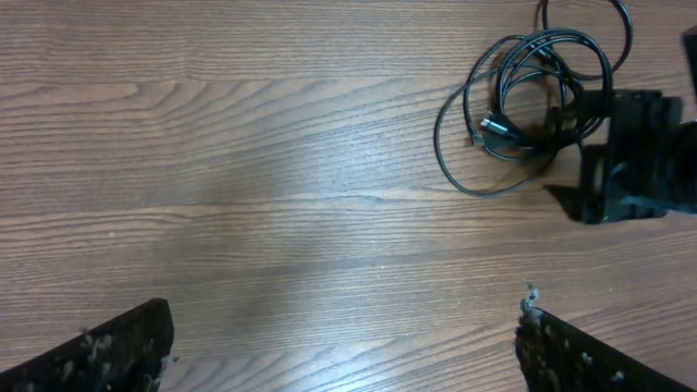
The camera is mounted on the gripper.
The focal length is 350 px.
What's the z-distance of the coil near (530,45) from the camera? approx. 39.1 centimetres
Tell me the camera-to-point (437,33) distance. approx. 39.0 centimetres
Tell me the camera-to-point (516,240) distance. approx. 40.7 centimetres
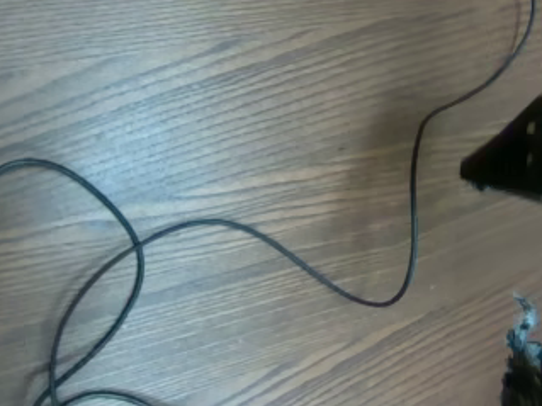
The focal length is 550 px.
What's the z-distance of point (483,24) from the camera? approx. 57.0 centimetres
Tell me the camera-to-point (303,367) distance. approx. 49.6 centimetres
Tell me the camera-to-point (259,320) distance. approx. 48.1 centimetres
